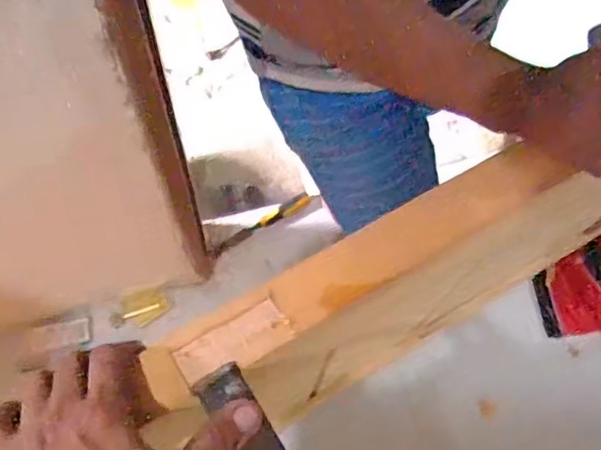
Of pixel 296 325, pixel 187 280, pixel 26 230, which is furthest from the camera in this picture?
pixel 187 280

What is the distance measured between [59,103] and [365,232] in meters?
0.87

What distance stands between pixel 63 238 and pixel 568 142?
3.253 feet

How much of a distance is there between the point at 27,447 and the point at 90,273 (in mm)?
903

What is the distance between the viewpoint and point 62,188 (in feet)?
3.73

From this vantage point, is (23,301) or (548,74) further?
(23,301)

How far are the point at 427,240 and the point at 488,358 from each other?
0.84 metres

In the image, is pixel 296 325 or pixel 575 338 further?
pixel 575 338

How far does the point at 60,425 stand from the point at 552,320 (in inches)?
45.83

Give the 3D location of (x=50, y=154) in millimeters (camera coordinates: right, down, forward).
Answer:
(-485, -137, 1110)

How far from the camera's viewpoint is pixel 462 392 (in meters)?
1.15

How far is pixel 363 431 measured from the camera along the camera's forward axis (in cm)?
115.6

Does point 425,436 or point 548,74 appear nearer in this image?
point 548,74

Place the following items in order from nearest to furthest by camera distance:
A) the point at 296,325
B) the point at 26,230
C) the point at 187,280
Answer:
the point at 296,325 < the point at 26,230 < the point at 187,280

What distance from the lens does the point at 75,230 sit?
3.824 ft

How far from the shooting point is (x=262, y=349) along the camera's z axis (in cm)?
39.5

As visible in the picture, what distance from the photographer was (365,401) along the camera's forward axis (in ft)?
3.81

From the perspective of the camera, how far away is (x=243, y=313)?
15.69 inches

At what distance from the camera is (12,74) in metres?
1.03

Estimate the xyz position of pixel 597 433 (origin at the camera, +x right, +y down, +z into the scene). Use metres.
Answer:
(0.567, 0.399, 1.167)

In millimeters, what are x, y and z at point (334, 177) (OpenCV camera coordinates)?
(38, -55, 679)

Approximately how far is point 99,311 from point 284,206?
449 mm

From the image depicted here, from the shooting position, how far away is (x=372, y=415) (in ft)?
3.80
